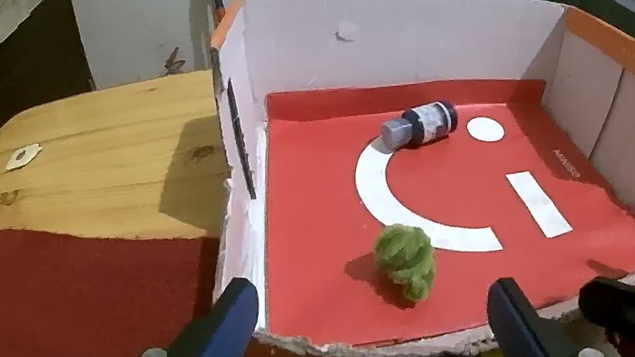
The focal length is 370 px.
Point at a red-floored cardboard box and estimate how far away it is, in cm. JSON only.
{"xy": [607, 69], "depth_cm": 22.5}
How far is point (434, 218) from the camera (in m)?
0.21
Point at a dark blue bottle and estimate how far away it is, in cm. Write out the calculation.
Position in the image: (423, 124)
Edge pixels: (377, 139), (456, 114)
Size in the image = sqrt((456 - 377)**2 + (139 - 114)**2) = 83 px
Actual size ~ 6.2 cm
Depth = focal length * actual size / size in the image = 370 * 6.2 / 83 = 27.6 cm
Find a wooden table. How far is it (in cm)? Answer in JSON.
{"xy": [87, 153], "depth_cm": 26.2}
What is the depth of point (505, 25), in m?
0.26
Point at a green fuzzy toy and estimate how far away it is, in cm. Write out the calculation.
Position in the image: (406, 263)
Edge pixels: (382, 230), (432, 286)
Size in the image = sqrt((432 - 382)**2 + (286 - 230)**2) = 75 px
Actual size ~ 3.5 cm
Depth = focal length * actual size / size in the image = 370 * 3.5 / 75 = 17.3 cm
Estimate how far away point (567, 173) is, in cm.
24.7
